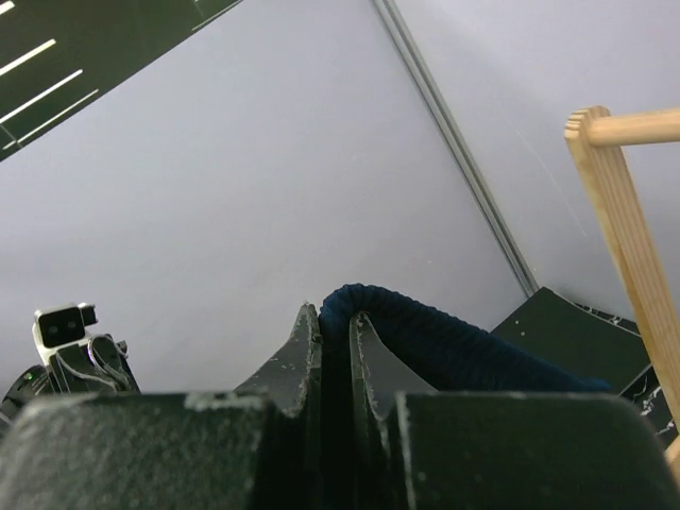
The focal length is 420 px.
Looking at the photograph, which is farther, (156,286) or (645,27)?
(156,286)

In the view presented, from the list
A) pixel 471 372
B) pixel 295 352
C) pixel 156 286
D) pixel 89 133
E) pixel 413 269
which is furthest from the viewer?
pixel 413 269

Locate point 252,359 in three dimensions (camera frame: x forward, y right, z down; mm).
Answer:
(900, -199, 217)

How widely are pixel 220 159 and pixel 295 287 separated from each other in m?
0.304

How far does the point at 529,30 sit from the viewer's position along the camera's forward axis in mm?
618

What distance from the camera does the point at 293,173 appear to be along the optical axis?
0.856 meters

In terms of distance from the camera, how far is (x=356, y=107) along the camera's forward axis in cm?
86.6

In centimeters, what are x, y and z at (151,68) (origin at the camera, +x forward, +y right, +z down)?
(74.9, -35.0, -34.7)

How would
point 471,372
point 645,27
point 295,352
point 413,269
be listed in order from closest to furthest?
1. point 295,352
2. point 471,372
3. point 645,27
4. point 413,269

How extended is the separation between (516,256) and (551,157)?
1.132 feet

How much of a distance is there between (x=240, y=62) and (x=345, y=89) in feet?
0.698

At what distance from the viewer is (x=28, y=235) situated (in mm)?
741

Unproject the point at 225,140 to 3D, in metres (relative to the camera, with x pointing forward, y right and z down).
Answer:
(0.807, -0.230, -0.231)

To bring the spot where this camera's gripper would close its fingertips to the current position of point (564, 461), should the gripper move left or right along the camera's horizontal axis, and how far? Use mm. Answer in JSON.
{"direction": "right", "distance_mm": 18}

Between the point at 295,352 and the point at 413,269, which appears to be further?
the point at 413,269

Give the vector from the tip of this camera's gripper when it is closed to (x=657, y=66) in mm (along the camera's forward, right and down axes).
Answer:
(362, 390, -259)

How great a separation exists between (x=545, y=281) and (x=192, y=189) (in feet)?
2.825

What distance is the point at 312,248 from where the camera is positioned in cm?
89.8

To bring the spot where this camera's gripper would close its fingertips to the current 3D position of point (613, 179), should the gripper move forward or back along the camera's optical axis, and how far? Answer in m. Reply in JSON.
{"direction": "forward", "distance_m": 0.270}

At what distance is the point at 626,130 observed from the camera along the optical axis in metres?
0.368

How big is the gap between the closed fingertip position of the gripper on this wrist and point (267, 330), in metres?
0.779

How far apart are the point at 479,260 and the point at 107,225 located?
2.698ft

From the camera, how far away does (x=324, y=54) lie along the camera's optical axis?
2.718 ft

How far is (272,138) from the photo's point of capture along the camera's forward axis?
0.831 metres

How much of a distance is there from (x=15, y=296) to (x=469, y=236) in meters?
0.947

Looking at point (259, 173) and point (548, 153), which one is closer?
point (548, 153)

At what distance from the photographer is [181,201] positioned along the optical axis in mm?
804
